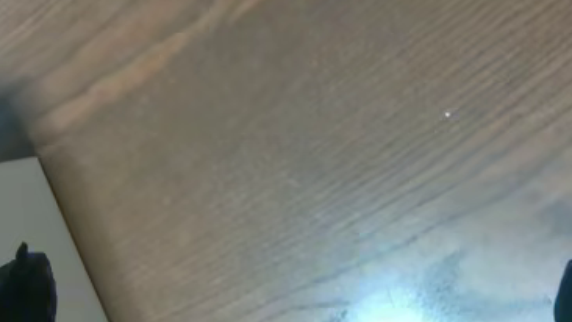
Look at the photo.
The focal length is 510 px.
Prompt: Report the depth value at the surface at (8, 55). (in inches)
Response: Close to 14.0 inches.

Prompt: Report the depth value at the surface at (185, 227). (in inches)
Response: Close to 13.0 inches.

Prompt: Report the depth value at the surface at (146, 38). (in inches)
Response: Close to 12.6 inches.

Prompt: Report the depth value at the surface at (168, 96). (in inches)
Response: Close to 12.7 inches.

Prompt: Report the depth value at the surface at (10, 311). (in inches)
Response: Close to 3.4 inches.

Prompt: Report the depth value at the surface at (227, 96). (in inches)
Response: Close to 12.2 inches.

